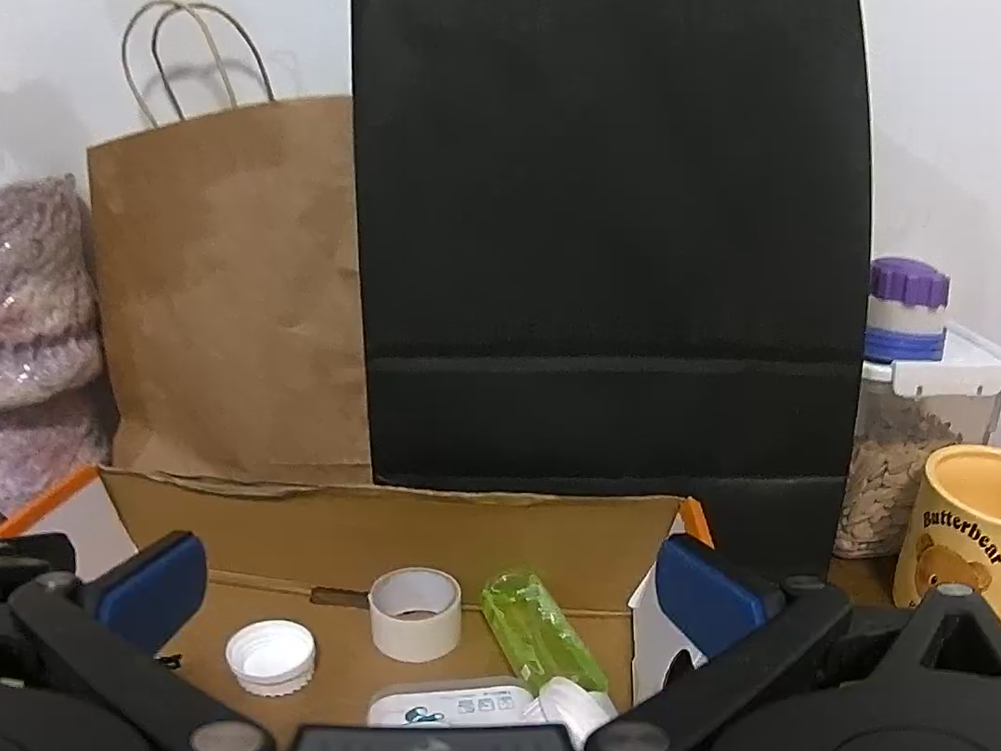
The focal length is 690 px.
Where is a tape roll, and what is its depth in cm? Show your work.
Pixel: (413, 603)
Endpoints: (370, 615), (461, 615)
Size in pixels = 461 - 370 = 91 px
Physical size ≈ 4.3 cm
Depth = focal length × physical size / size in pixels = 690 × 4.3 / 91 = 32.6 cm
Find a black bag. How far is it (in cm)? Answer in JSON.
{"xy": [615, 159], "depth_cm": 30.3}
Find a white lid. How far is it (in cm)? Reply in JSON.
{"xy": [269, 653], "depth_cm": 29.8}
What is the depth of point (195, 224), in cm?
40.5
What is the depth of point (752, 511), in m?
0.335
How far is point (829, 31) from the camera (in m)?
0.257
